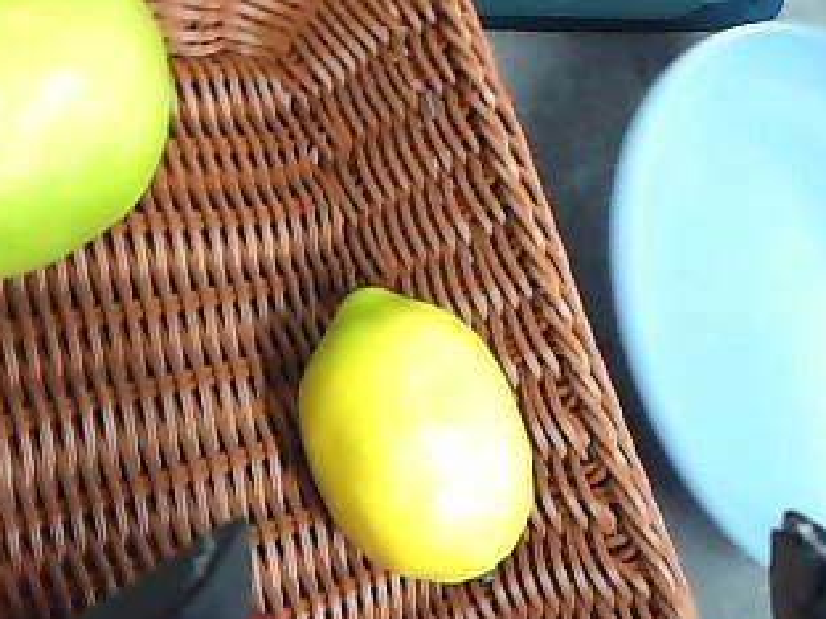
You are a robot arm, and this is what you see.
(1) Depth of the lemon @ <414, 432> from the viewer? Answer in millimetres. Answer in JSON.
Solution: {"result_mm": 293}
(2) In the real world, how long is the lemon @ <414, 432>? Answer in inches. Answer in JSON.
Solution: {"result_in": 3.1}
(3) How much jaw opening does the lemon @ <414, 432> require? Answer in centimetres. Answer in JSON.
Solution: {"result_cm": 5.5}
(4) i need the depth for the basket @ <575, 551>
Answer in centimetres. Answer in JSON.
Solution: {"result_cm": 33.3}
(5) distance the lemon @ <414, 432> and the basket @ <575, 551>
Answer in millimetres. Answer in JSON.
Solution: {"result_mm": 68}
